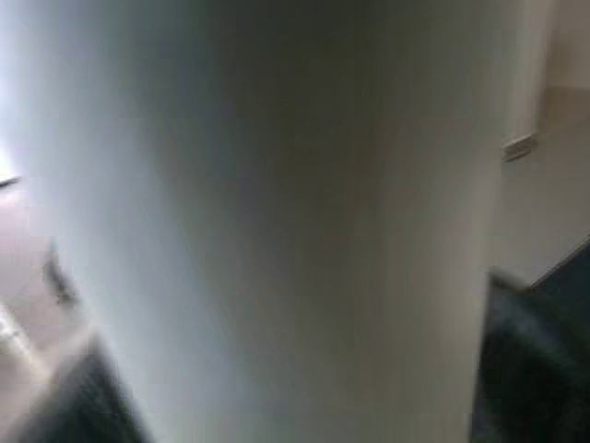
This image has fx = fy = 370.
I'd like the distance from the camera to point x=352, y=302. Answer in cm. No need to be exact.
Approximately 10 centimetres
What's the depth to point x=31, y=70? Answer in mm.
Approximately 73 millimetres
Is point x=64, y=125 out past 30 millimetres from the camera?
Yes
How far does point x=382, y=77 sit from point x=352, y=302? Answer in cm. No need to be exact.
Approximately 7 centimetres
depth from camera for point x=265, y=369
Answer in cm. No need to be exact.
Approximately 10 centimetres
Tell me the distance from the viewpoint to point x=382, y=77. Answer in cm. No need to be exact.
Approximately 5 centimetres
